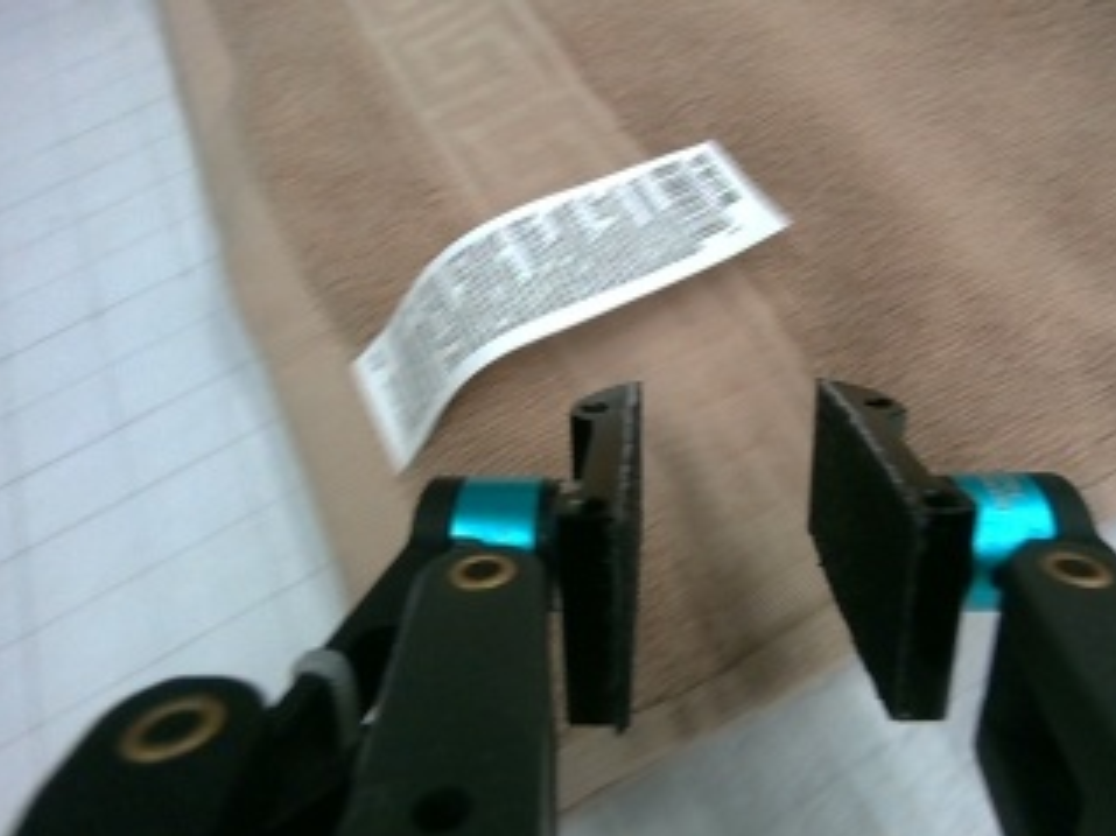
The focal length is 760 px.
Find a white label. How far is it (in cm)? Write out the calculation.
Location: (564, 292)
Edges: (366, 394), (733, 163)
Size in pixels = sqrt((733 - 366)^2 + (394 - 163)^2) = 434 px
Actual size: about 9.6 cm
Depth = focal length * actual size / size in pixels = 760 * 9.6 / 434 = 16.8 cm
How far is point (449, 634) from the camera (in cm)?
6.1
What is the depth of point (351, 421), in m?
0.157
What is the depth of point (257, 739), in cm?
5.4
